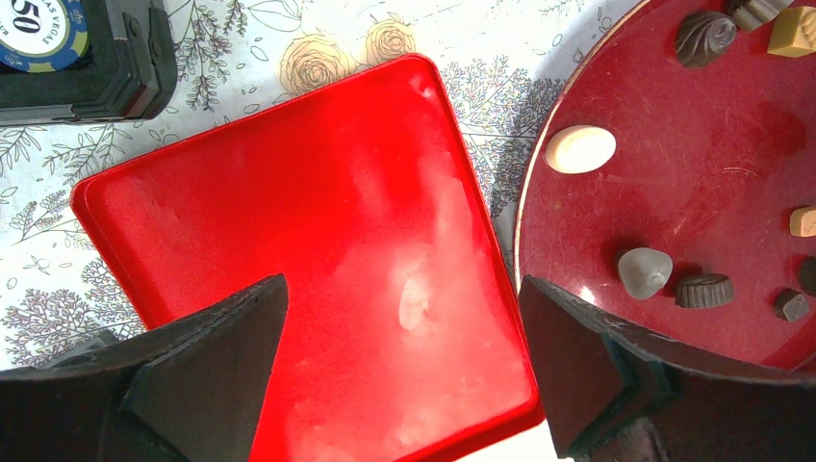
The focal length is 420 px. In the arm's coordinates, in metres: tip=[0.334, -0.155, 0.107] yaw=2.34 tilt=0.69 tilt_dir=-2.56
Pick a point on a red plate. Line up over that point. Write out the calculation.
Red plate: at (321, 192)
Going straight down, the gripper lands at: (382, 235)
Offset right in the picture ~ -0.034 m
Offset up in the picture ~ 0.026 m
Picture right, in the arm's axes = (cos(yaw), sin(yaw)) = (cos(2.34), sin(2.34)) = (-0.696, 0.718)
Picture up, in the arm's axes = (-sin(yaw), cos(yaw)) = (-0.718, -0.696)
Move = offset right * picture right + offset up * picture up = -0.034 * (-0.696, 0.718) + 0.026 * (-0.718, -0.696) = (0.005, -0.043) m
Goal = tip + move = (0.334, -0.155) + (0.005, -0.043) = (0.339, -0.198) m
Length of the move = sqrt(0.005**2 + (-0.043)**2) = 0.043 m
Lined up before the move (within 0.02 m)? 0.043 >= 0.02, so no
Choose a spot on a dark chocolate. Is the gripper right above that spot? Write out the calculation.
Dark chocolate: at (706, 34)
Going straight down, the gripper lands at: (382, 235)
Offset right in the picture ~ 0.174 m
Offset up in the picture ~ 0.111 m
Picture right, in the arm's axes = (cos(yaw), sin(yaw)) = (cos(2.34), sin(2.34)) = (-0.696, 0.718)
Picture up, in the arm's axes = (-sin(yaw), cos(yaw)) = (-0.718, -0.696)
Move = offset right * picture right + offset up * picture up = 0.174 * (-0.696, 0.718) + 0.111 * (-0.718, -0.696) = (-0.201, 0.048) m
Goal = tip + move = (0.334, -0.155) + (-0.201, 0.048) = (0.133, -0.107) m
Length of the move = sqrt((-0.201)**2 + 0.048**2) = 0.207 m
Lined up (within 0.02 m)? 0.207 >= 0.02, so no
